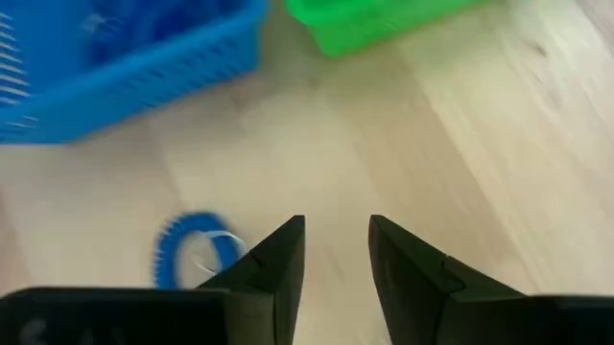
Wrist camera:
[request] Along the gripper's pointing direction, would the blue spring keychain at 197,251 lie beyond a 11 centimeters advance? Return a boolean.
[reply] false
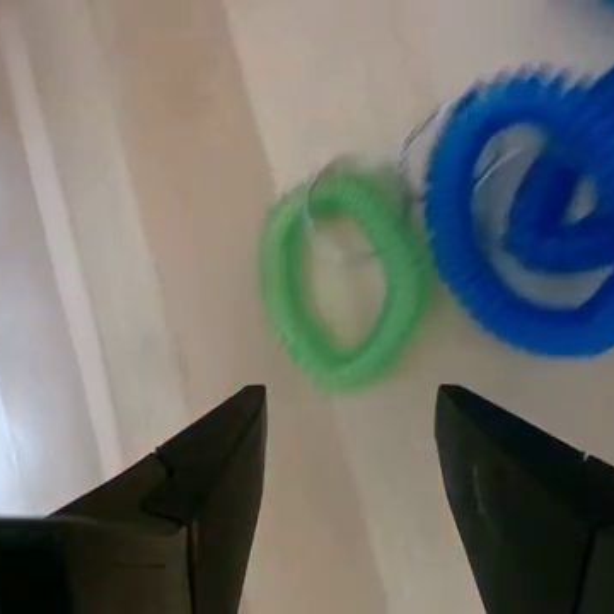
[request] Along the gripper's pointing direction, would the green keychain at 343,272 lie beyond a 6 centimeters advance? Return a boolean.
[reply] false
